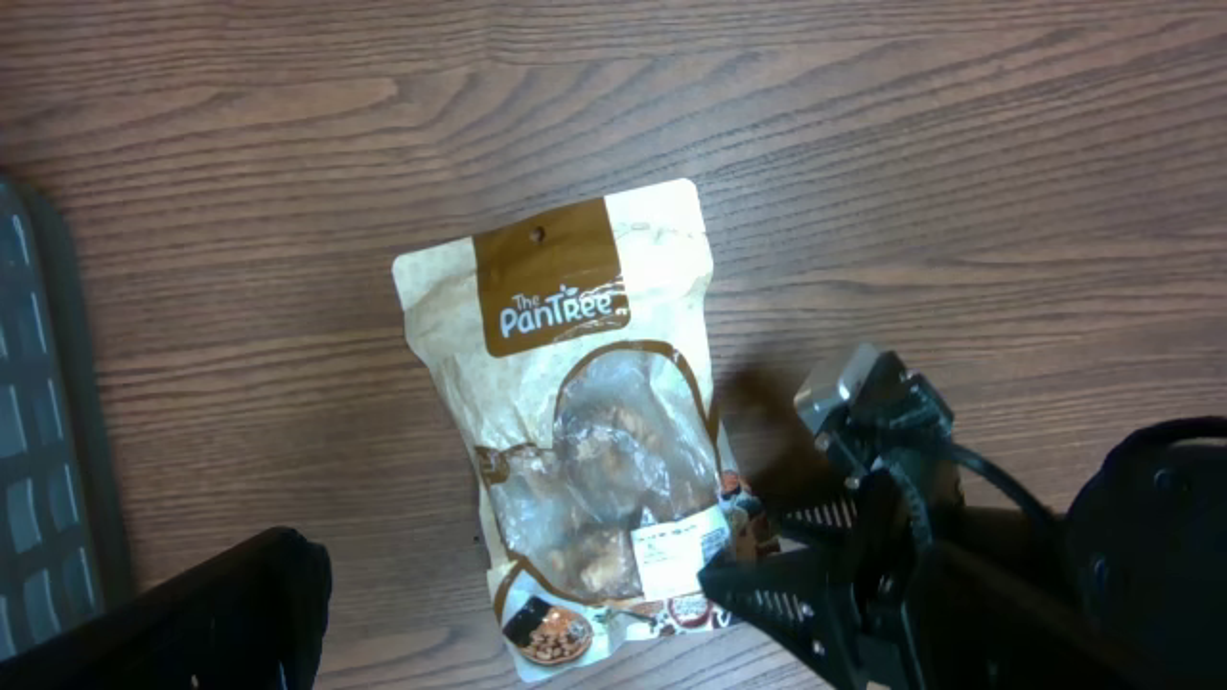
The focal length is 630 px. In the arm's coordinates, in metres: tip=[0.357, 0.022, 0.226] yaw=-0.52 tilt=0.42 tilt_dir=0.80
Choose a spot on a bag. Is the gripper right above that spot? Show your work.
Bag: at (574, 422)
Spot straight below the gripper: (566, 395)
Error right in the picture ~ 0.004 m
Error up in the picture ~ -0.013 m
Picture right, in the arm's axes = (cos(yaw), sin(yaw)) = (cos(-0.52), sin(-0.52)) = (0.868, -0.497)
Picture up, in the arm's axes = (-sin(yaw), cos(yaw)) = (0.497, 0.868)
Move = error right * picture right + error up * picture up = 0.004 * (0.868, -0.497) + (-0.013) * (0.497, 0.868) = (-0.003, -0.013) m
Target = tip + move = (0.357, 0.022) + (-0.003, -0.013) = (0.354, 0.009) m
Length of the move = sqrt((-0.003)**2 + (-0.013)**2) = 0.013 m
Lined up (within 0.02 m)? 0.013 < 0.02, so yes
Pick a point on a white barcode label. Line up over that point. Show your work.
White barcode label: at (670, 552)
Spot straight below the gripper: (566, 395)
Error right in the picture ~ 0.050 m
Error up in the picture ~ -0.075 m
Picture right, in the arm's axes = (cos(yaw), sin(yaw)) = (cos(-0.52), sin(-0.52)) = (0.868, -0.497)
Picture up, in the arm's axes = (-sin(yaw), cos(yaw)) = (0.497, 0.868)
Move = error right * picture right + error up * picture up = 0.050 * (0.868, -0.497) + (-0.075) * (0.497, 0.868) = (0.006, -0.090) m
Target = tip + move = (0.357, 0.022) + (0.006, -0.090) = (0.363, -0.068) m
Length of the move = sqrt(0.006**2 + (-0.090)**2) = 0.090 m
Lined up to begin with (within 0.02 m)? 0.090 >= 0.02, so no
